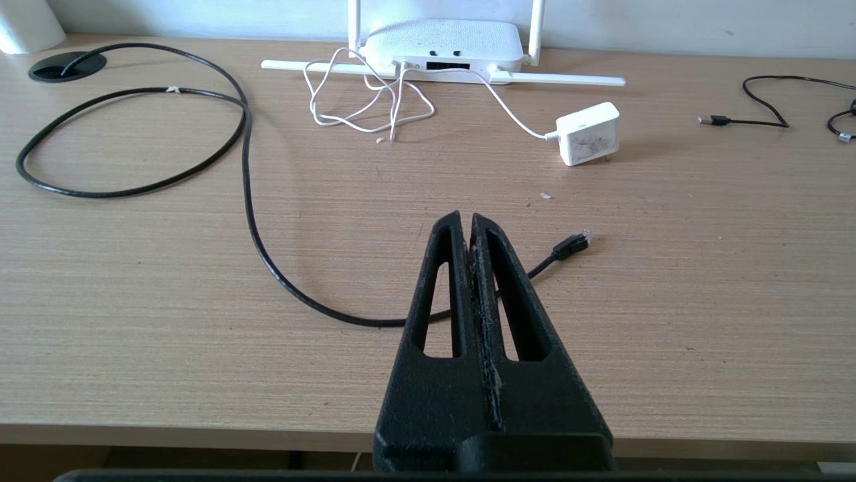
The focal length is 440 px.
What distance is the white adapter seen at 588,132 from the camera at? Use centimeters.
43.0 cm

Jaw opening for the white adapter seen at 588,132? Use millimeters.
60 mm

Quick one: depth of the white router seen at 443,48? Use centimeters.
57.1 cm

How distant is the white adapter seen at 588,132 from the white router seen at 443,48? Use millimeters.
245 mm

